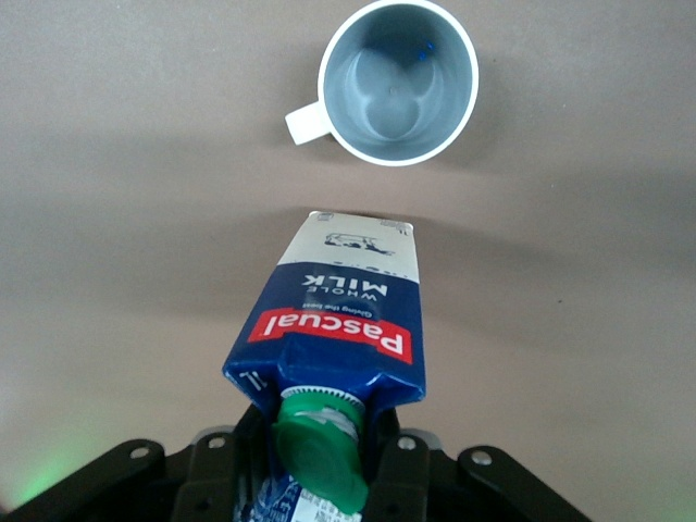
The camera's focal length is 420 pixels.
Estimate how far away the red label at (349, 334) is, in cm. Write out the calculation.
Actual span: about 5.4 cm
Edges: (257, 322), (410, 343)
Span in pixels = sqrt((410 - 257)^2 + (343 - 322)^2) = 154 px
Distance = focal length * actual span / span in pixels = 420 * 5.4 / 154 = 14.7 cm
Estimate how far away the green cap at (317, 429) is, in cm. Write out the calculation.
Actual span: about 3.3 cm
Edges: (315, 392), (322, 497)
Span in pixels = sqrt((322 - 315)^2 + (497 - 392)^2) = 105 px
Distance = focal length * actual span / span in pixels = 420 * 3.3 / 105 = 13.2 cm
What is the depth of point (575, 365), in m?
0.38
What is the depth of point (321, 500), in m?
0.13
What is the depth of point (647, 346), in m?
0.36
